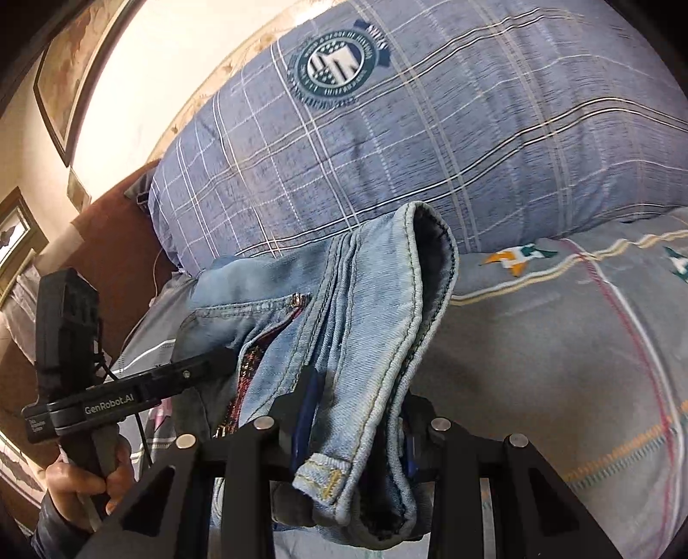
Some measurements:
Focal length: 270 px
(1) Checking: how far is the jeans at 366,301 from my camera right now? Round it. Don't use digits.
Solution: twelve centimetres
(2) For this image, determine the depth of the spot at 129,250. Round it. Don't use digits.
Solution: fifty-five centimetres
(3) Would you say the spot at 509,442 lies more than 13 centimetres from where the camera is? (Y/N)
Solution: N
(4) camera to the spot at 500,123 distance pls
Round it. Don't use digits.
Solution: twenty-three centimetres
(5) Tell me the distance from the viewpoint to the spot at 383,131. Round it. Don't use digits.
Solution: twenty-nine centimetres
(6) The spot at 460,135 vs the spot at 317,434: is the first one nearer the camera? (Y/N)
Solution: N
